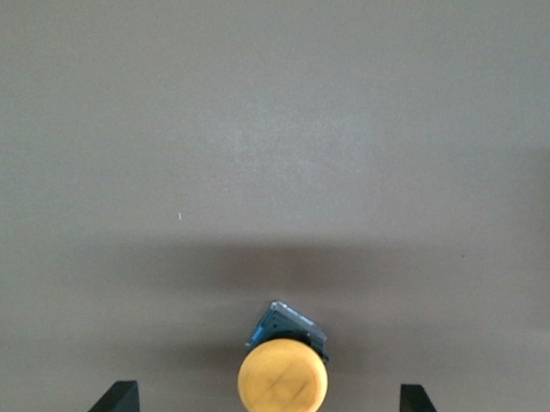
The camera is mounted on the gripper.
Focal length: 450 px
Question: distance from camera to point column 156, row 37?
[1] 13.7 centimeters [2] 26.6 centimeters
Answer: [2]

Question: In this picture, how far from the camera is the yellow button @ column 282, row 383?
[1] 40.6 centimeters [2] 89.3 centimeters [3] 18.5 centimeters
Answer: [3]

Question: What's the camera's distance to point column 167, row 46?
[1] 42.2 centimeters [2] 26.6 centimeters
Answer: [2]

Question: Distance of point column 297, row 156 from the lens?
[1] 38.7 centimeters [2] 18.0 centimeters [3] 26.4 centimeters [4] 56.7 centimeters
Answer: [3]

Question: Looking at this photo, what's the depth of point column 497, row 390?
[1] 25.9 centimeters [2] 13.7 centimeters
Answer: [1]

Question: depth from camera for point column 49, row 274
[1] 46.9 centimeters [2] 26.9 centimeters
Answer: [2]

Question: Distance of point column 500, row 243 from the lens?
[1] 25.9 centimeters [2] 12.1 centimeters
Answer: [1]

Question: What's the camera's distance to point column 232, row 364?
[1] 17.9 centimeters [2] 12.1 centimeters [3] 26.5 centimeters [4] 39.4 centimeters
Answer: [3]

